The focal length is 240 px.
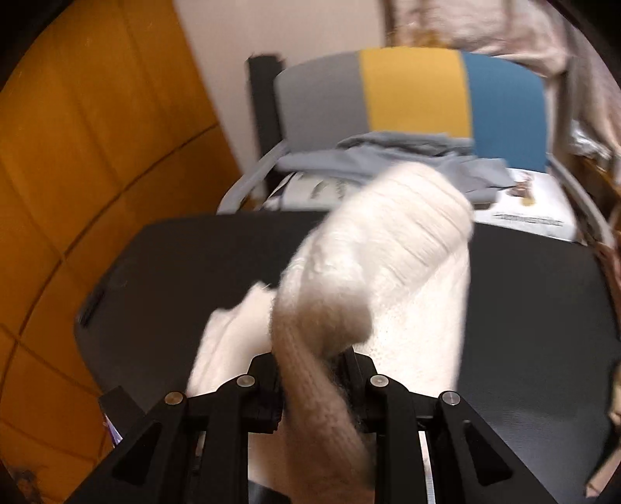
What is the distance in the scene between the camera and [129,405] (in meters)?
0.28

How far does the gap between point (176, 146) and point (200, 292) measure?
3.192 ft

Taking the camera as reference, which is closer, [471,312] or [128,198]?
[471,312]

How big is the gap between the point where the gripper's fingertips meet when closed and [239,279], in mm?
318

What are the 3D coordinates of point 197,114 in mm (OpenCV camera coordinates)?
(-628, -873, 1020)

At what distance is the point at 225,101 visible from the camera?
1.05 meters

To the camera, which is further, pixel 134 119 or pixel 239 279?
pixel 134 119

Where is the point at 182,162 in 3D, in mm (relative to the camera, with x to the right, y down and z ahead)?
(-659, -559, 1016)

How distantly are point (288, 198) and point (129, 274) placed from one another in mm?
558

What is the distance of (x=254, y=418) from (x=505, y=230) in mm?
485

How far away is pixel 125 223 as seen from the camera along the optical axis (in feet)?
2.54

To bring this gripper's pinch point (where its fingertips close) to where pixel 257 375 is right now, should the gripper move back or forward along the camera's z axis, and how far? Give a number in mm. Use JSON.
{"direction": "back", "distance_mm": 46}

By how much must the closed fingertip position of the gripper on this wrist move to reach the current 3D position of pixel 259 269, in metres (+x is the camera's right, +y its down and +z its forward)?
(-0.091, -0.039, 0.296)

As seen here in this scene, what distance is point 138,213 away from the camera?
0.83 m

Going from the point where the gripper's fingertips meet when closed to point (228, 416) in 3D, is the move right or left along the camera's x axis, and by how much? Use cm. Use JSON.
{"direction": "left", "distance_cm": 2.5}

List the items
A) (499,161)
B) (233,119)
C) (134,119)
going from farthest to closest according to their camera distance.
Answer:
(233,119) → (134,119) → (499,161)

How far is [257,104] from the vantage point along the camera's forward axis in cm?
89.7

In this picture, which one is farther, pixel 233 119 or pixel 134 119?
pixel 233 119

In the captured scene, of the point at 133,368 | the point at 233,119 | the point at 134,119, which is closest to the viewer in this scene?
the point at 133,368

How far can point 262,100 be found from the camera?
0.87 metres

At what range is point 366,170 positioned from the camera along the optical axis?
26.30 inches

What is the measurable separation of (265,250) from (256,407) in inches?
15.75

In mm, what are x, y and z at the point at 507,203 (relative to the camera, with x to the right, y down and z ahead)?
(568, -193, 490)

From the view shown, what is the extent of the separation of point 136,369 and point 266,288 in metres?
0.31

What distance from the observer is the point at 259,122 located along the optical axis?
958 mm

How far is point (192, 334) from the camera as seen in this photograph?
363 mm

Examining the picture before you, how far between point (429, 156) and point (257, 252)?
2.034 ft
